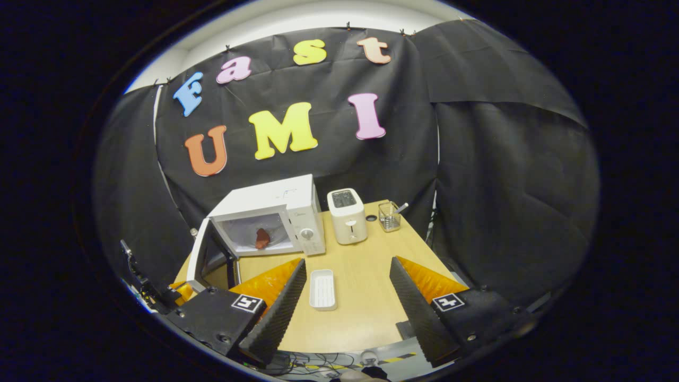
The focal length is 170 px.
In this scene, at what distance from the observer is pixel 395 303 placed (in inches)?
14.61

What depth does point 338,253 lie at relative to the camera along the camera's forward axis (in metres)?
0.614

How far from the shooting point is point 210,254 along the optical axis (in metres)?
0.432

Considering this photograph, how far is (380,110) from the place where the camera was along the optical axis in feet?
2.772

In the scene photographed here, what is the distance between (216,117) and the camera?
0.691m

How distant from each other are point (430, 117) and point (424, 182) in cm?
49.8

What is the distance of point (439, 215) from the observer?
1.136 meters

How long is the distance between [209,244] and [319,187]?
0.692m

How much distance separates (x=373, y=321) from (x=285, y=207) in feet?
1.542

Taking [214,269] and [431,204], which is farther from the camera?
[431,204]

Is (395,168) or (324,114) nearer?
(324,114)

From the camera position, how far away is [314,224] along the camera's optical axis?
0.545 meters

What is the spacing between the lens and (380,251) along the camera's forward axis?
59.6 centimetres

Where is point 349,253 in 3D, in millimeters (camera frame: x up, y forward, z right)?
(-245, 607, 29)

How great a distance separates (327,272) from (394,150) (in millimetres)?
834

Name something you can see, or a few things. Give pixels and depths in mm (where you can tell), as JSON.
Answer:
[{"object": "toaster", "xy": [347, 215], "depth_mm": 599}, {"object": "microwave", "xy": [276, 217]}, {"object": "white tray", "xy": [322, 289], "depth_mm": 449}]

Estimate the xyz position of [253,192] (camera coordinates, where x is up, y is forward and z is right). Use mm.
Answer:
(16, 650, -368)
